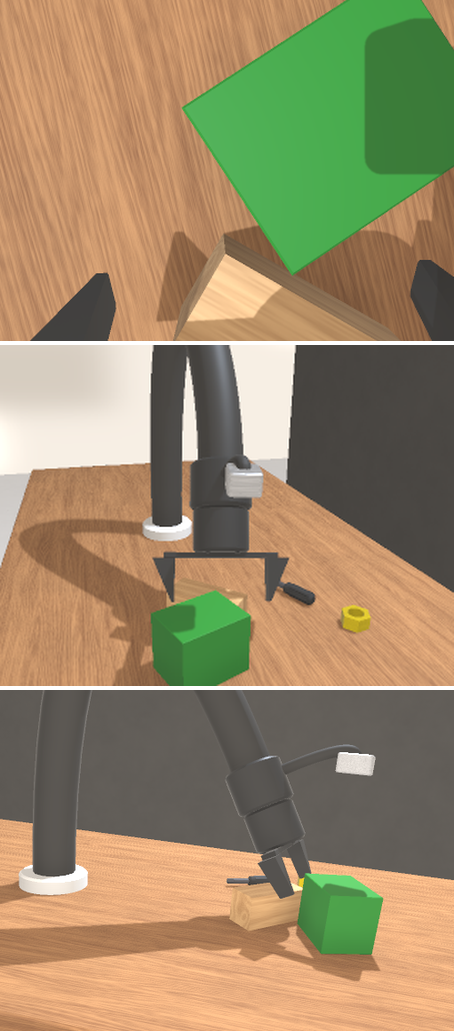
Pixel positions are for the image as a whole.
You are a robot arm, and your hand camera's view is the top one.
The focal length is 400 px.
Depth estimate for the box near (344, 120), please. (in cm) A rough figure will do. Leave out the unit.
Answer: 12
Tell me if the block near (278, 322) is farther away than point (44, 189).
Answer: no
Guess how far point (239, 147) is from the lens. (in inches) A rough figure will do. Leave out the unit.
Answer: 5
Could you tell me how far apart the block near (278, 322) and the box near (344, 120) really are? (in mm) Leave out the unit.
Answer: 79
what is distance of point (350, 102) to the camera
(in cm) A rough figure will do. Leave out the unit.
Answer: 12
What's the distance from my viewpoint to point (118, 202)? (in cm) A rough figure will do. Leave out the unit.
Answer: 19
